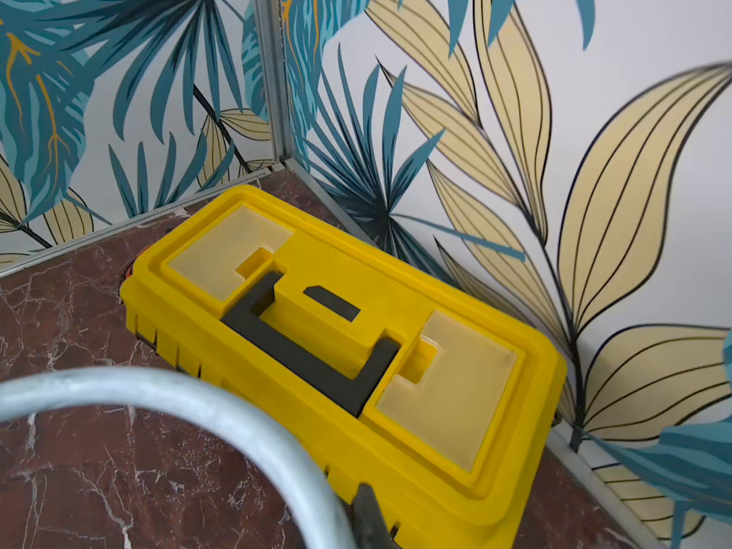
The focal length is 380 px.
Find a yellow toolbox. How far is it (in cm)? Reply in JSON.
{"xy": [407, 381], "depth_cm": 26.6}
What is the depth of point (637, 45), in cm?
25.2
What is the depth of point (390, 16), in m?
0.419
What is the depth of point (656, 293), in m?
0.301
